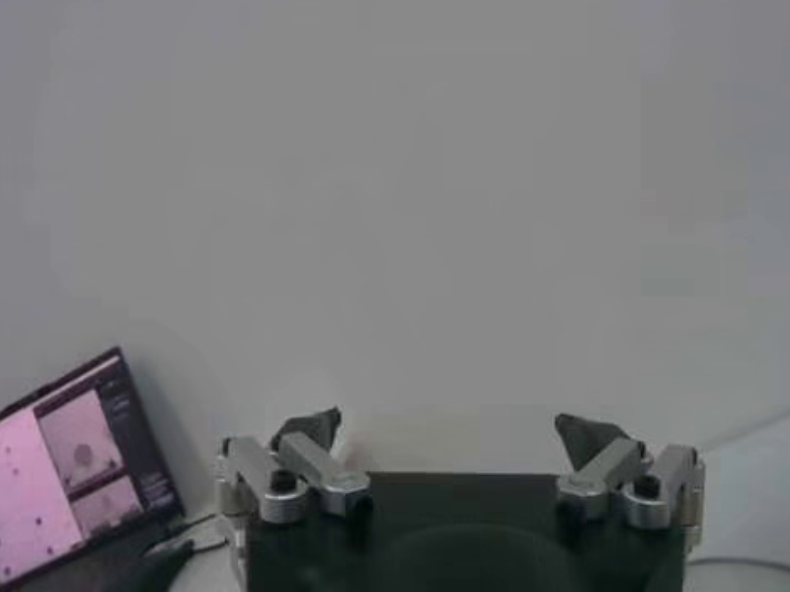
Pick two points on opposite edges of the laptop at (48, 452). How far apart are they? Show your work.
Physical size ~ 24.0 cm
Opposite edges: (23, 397), (93, 546)
Size in the image = sqrt((93 - 23)**2 + (546 - 397)**2) = 165 px
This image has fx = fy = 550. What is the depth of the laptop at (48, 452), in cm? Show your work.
Distance = focal length * physical size / size in the image = 550 * 24.0 / 165 = 80.0 cm
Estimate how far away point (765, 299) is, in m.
0.637
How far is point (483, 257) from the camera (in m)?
0.685
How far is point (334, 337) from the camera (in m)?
0.737
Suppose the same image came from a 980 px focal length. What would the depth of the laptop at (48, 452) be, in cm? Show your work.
Distance = focal length * physical size / size in the image = 980 * 24.0 / 165 = 142.5 cm
